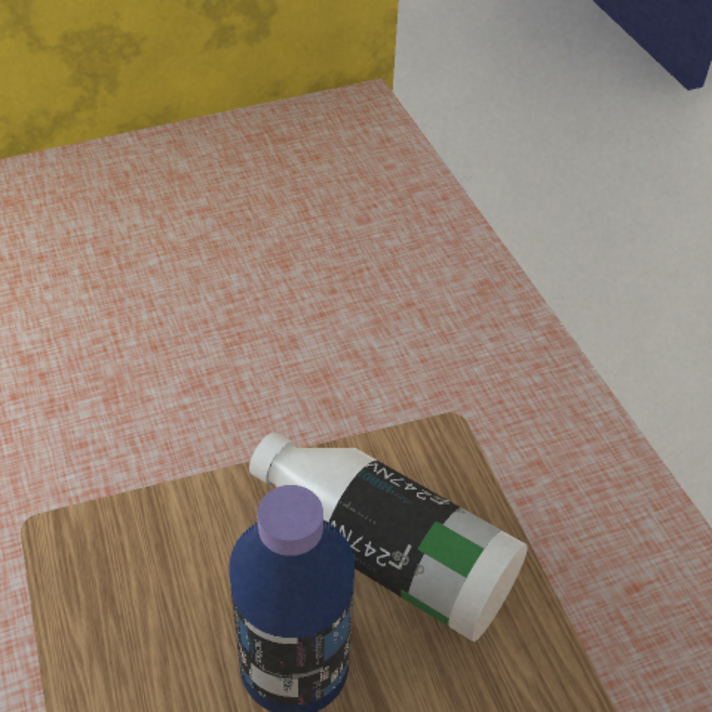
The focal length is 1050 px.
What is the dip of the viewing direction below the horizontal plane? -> ~48°
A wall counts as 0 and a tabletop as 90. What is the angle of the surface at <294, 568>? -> ~30°
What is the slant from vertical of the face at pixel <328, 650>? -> ~0°
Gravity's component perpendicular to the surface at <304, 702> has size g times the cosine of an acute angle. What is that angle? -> ~90°
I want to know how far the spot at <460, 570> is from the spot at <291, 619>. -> ~11.7 centimetres
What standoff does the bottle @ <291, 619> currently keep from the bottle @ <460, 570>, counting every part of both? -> ~2.8 centimetres
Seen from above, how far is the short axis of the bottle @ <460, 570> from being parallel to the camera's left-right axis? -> ~58°
